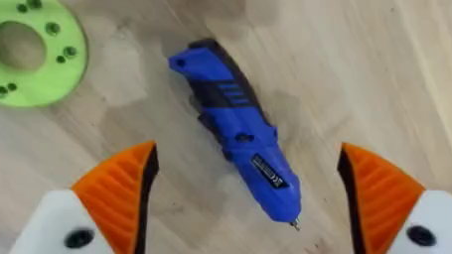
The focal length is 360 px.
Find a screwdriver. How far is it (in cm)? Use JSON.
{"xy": [238, 147], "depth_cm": 32.3}
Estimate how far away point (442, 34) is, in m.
0.397
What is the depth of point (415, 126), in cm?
43.4
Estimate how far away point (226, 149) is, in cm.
32.8
